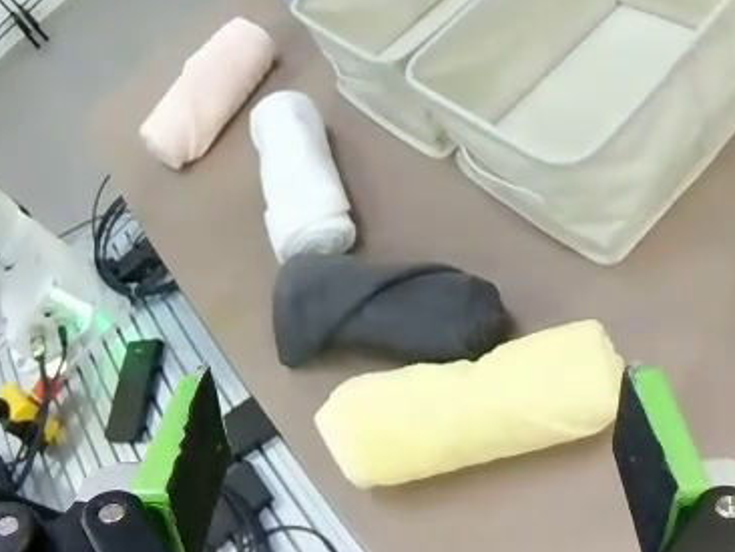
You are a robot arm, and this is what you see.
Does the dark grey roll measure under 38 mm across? No
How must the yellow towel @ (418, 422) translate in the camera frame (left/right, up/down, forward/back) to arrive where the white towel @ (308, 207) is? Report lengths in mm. Left: 103 mm, up: 152 mm, forward: 186 mm
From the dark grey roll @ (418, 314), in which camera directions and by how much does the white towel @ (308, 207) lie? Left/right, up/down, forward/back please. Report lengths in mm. Left: 104 mm, up: 82 mm, forward: 118 mm
